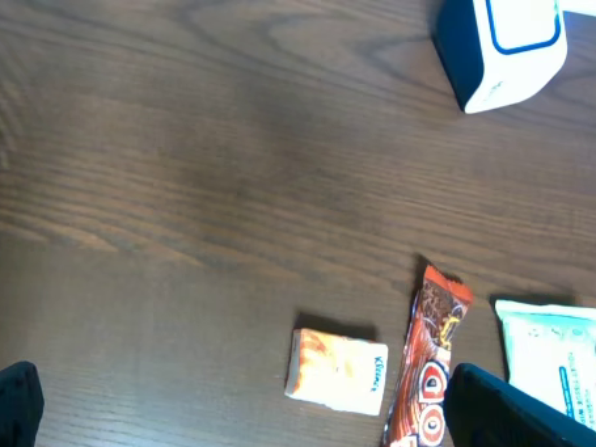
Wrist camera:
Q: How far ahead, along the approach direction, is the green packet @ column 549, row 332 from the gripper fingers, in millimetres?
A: 214 mm
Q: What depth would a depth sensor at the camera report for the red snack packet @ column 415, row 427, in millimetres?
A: 330 mm
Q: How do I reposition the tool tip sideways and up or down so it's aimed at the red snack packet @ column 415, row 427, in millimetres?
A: right by 137 mm, then down by 207 mm
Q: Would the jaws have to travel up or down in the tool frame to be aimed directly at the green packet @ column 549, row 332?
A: down
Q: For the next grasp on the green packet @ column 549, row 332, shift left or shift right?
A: right
